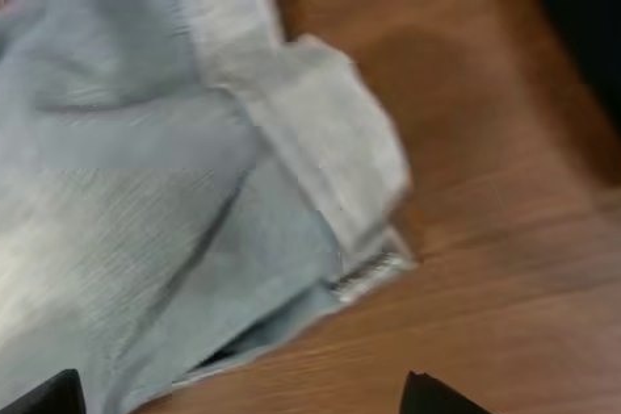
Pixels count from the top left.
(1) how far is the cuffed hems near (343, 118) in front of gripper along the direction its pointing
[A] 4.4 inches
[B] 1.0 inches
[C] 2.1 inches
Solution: A
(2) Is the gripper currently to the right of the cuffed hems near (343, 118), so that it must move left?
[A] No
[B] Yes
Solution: A
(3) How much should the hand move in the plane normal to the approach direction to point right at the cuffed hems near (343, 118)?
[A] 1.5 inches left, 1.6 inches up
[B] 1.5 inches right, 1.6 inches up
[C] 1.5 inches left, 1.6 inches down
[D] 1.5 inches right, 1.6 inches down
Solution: B
